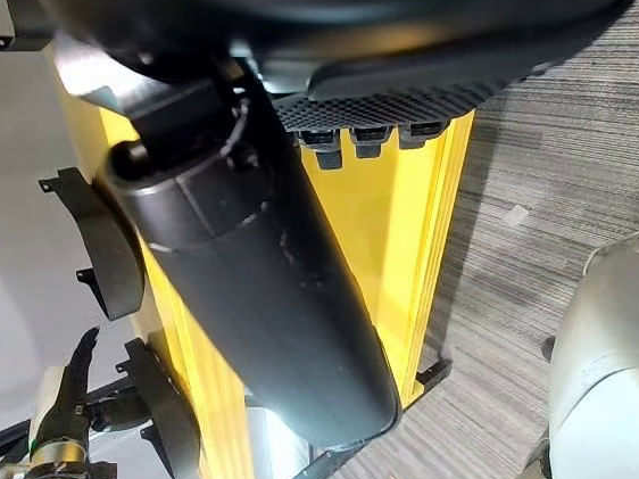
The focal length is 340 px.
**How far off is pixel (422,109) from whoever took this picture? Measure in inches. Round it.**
around 3 in

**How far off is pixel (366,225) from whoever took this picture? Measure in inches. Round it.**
around 22 in

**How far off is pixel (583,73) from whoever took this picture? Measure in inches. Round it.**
around 20 in

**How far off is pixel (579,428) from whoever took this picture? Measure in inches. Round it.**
around 6 in

